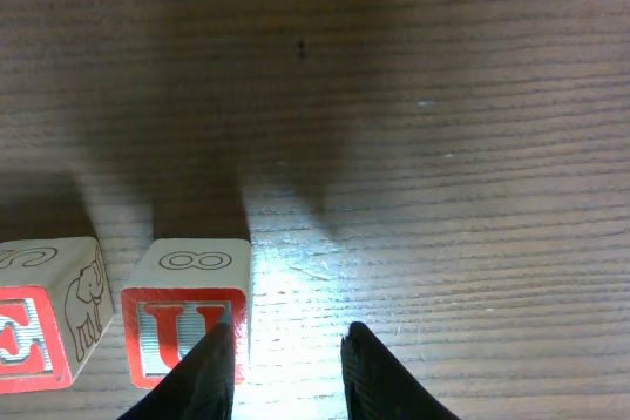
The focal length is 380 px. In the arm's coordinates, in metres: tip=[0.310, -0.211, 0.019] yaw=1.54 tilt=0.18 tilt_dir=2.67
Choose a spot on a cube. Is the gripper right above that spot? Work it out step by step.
Cube: pixel (185, 291)
Going straight down, the gripper lands at: (273, 286)
Gap right in the picture ~ -0.023 m
Gap up in the picture ~ 0.014 m
Picture right, in the arm's axes = (cos(yaw), sin(yaw)) = (cos(1.54), sin(1.54)) = (0.031, 1.000)
Picture up, in the arm's axes = (-sin(yaw), cos(yaw)) = (-1.000, 0.031)
Move = gap right * picture right + gap up * picture up = -0.023 * (0.031, 1.000) + 0.014 * (-1.000, 0.031) = (-0.015, -0.023) m
Goal = tip + move = (0.310, -0.211) + (-0.015, -0.023) = (0.295, -0.234) m
Distance to move = sqrt((-0.015)**2 + (-0.023)**2) = 0.027 m
Lined up (within 0.02 m)? 0.027 >= 0.02, so no
